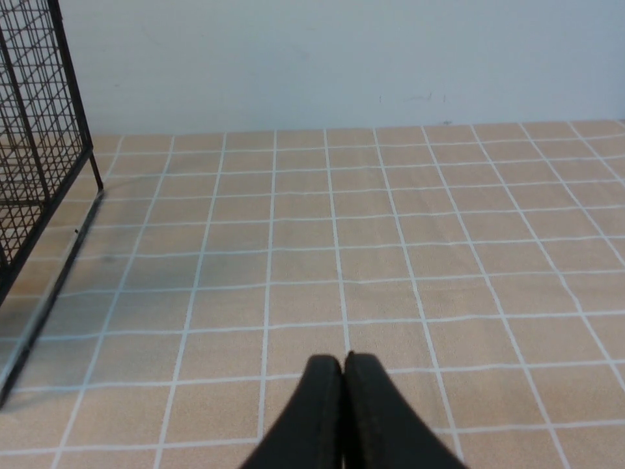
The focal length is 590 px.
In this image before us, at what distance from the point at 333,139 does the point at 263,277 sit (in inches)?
8.68

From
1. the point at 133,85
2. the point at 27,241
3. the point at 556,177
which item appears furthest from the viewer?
the point at 133,85

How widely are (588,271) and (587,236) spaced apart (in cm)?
4.4

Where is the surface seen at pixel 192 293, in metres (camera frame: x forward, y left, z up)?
(0.392, 0.079, -0.039)

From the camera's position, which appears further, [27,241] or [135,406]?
[27,241]

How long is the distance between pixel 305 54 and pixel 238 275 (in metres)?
0.247

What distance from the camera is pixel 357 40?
21.40 inches

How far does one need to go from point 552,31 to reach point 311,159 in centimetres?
24.9

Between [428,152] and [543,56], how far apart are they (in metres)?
0.142

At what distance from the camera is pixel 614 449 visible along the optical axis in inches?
11.09

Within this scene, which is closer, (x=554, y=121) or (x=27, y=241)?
(x=27, y=241)

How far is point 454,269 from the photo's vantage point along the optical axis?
40.3 centimetres

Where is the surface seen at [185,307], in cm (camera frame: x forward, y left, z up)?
(38.0, 8.1, -4.7)

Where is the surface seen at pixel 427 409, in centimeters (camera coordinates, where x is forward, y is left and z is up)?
(30.5, -6.0, -9.1)

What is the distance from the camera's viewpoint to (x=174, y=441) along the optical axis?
29.6 cm

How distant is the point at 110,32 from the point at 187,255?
23.8 centimetres

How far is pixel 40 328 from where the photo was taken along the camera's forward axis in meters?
0.367

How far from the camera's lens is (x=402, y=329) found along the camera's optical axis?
1.165 feet

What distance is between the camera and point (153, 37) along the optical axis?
0.537 meters

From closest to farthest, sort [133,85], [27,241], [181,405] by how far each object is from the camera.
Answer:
[181,405] → [27,241] → [133,85]

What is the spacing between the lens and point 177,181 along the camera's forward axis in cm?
51.9

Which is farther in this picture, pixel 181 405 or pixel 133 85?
pixel 133 85

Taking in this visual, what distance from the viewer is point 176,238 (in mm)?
446
